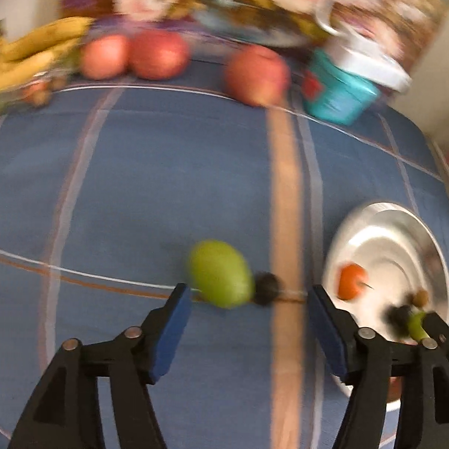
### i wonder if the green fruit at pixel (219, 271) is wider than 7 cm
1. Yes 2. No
2

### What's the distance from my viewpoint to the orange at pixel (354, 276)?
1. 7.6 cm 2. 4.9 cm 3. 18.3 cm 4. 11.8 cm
3

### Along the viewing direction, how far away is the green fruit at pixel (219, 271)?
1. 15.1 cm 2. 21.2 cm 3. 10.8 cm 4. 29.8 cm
1

